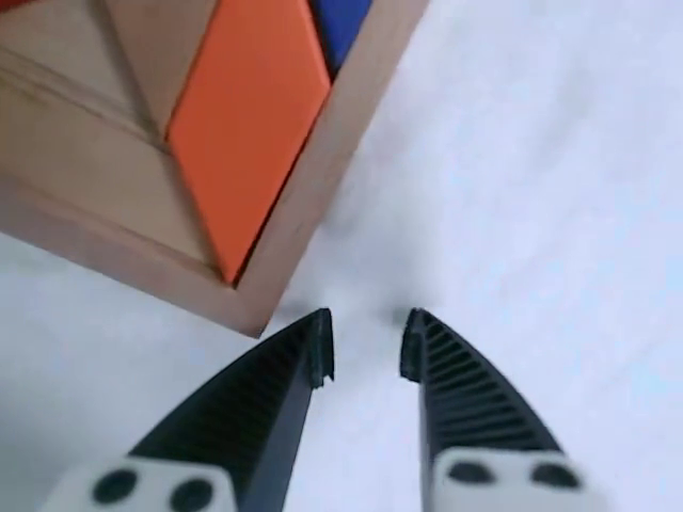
lens-to-pixel (112,385) distance:
5.1 inches.
pixel (636,476) to pixel (608,226) straight line:
3.1 inches.
depth reading for pixel (155,483):
2.8 inches.
pixel (155,75) camera distance:
3.6 inches.
depth reading for pixel (518,331):
4.8 inches.
pixel (608,226) distance from viewpoint:
4.5 inches.
